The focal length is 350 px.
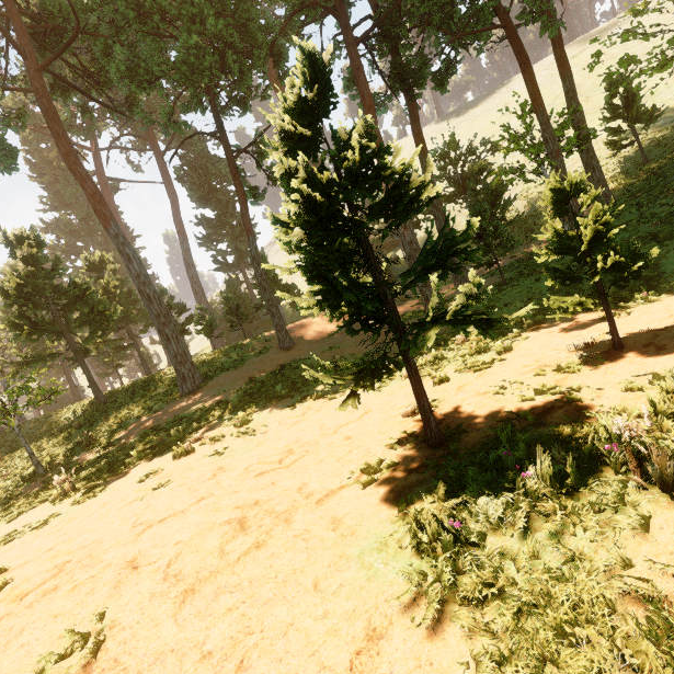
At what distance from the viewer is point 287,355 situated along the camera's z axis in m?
18.4

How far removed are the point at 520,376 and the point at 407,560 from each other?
5.24 meters

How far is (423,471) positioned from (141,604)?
3908mm

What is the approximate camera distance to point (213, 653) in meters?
3.30

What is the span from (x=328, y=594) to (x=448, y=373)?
7.07 m

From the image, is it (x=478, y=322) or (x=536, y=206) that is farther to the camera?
(x=536, y=206)

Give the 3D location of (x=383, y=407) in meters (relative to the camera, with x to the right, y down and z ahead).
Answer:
(1.17, 1.79, 8.85)

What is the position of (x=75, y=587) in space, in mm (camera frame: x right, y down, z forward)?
(-3555, 3413, 4739)

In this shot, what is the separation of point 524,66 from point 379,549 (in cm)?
2146

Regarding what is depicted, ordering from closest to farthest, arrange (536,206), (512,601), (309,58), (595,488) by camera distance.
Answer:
1. (512,601)
2. (595,488)
3. (309,58)
4. (536,206)

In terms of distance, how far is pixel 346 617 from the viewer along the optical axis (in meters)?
3.22

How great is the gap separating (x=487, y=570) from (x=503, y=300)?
12.8 meters

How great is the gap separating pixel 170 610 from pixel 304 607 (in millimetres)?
1661

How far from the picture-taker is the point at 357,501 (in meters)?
5.06

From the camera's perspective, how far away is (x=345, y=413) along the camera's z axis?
31.0 ft

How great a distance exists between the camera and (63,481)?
12.9 m

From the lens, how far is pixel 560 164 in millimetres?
17261

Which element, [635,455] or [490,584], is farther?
[635,455]

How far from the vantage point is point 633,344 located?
22.8ft

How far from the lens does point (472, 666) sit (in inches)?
97.5

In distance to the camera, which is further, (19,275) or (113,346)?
(113,346)

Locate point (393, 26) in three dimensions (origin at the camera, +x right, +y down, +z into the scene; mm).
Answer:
(2730, -14805, 16972)

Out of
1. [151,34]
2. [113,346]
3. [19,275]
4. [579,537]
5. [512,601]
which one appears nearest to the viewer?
[512,601]
